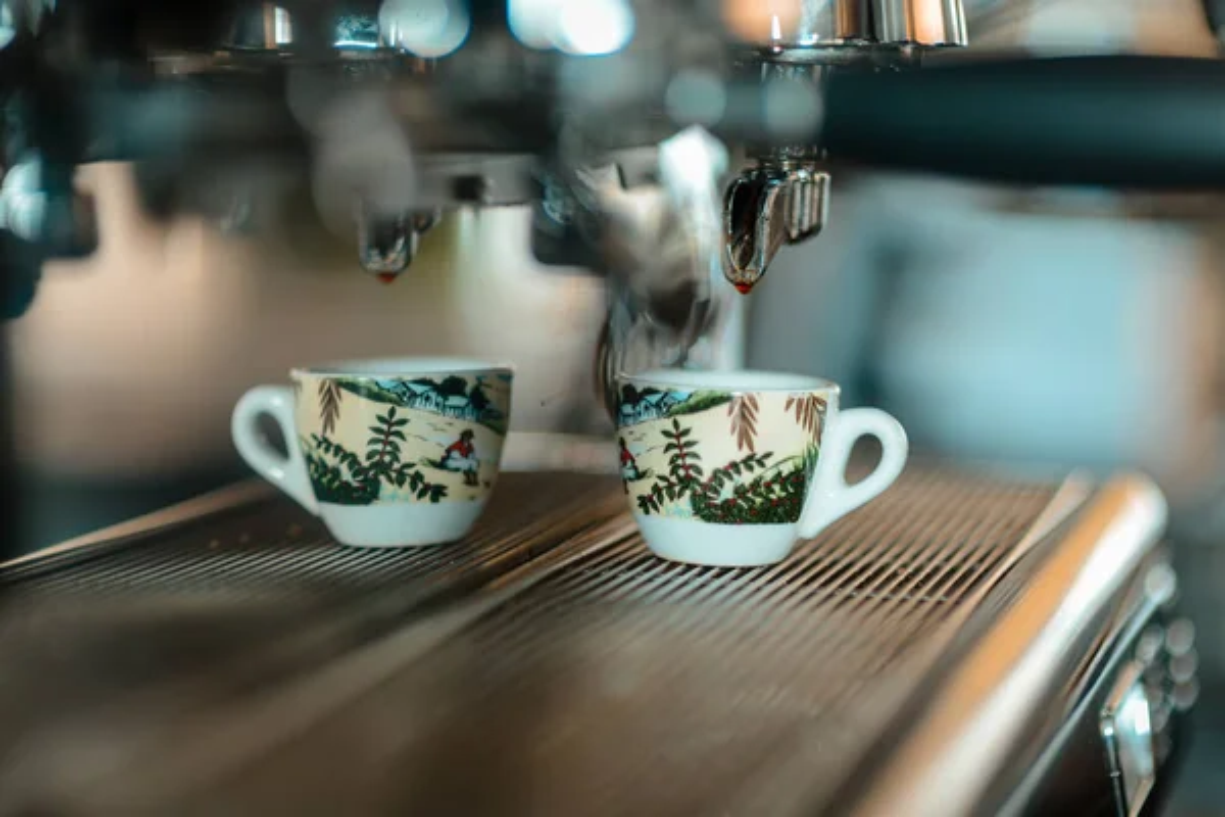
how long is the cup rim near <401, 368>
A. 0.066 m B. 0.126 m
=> A
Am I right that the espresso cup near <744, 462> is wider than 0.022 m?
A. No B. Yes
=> B
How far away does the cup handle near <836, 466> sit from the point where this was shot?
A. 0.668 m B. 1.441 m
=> A
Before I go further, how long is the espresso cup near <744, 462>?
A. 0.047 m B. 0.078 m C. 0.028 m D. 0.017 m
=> B
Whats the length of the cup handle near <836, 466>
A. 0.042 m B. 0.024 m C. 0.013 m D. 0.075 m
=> A
